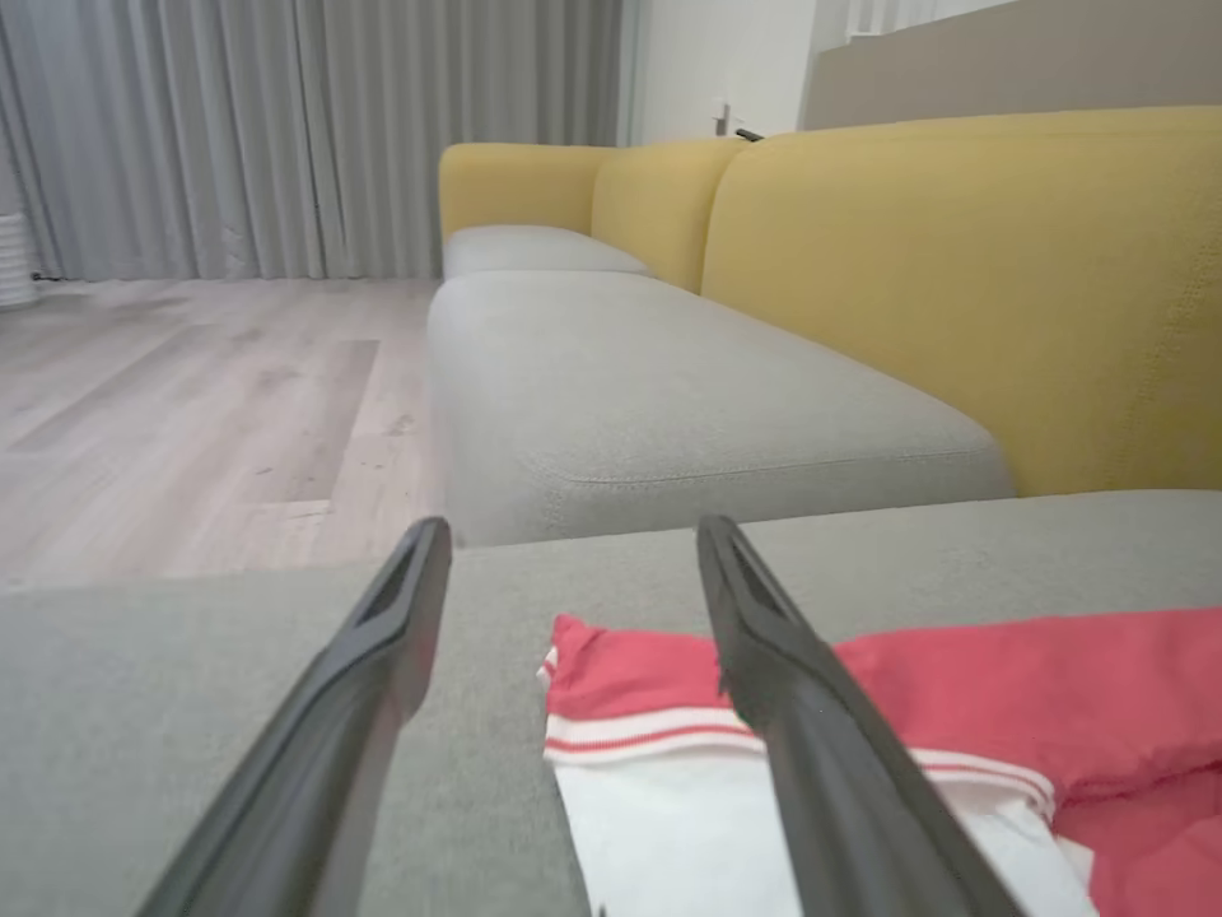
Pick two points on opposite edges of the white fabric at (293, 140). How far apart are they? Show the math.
Real size ~ 285.9 cm
Edges: (9, 140), (610, 140)
Size in pixels = 610 - 9 = 601 px
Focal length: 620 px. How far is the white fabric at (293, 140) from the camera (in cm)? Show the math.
Distance = focal length * real size / size in pixels = 620 * 285.9 / 601 = 294.9 cm
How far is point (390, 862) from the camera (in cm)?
18.5
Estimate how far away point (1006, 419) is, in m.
0.707
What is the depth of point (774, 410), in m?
0.636
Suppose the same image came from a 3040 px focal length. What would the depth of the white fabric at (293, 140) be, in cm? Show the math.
Distance = focal length * real size / size in pixels = 3040 * 285.9 / 601 = 1446.1 cm
